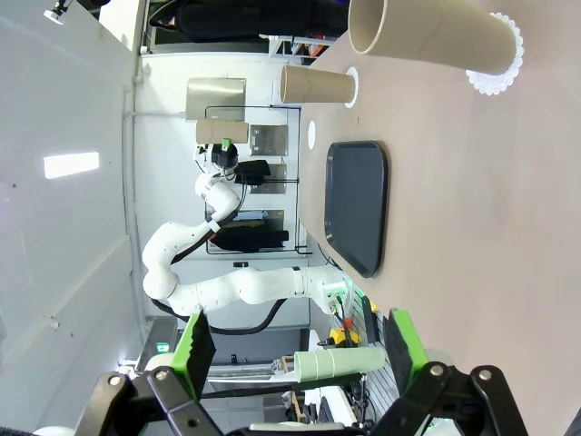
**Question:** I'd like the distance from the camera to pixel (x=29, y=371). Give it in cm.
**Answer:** 149.1 cm.

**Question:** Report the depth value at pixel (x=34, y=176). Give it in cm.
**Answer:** 175.9 cm.

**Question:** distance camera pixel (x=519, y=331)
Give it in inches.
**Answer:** 10.3 in.

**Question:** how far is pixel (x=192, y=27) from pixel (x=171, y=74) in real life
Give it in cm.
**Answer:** 215.5 cm.

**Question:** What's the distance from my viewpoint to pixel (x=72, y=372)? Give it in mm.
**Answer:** 2106 mm.

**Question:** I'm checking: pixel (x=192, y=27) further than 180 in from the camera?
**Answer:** No.

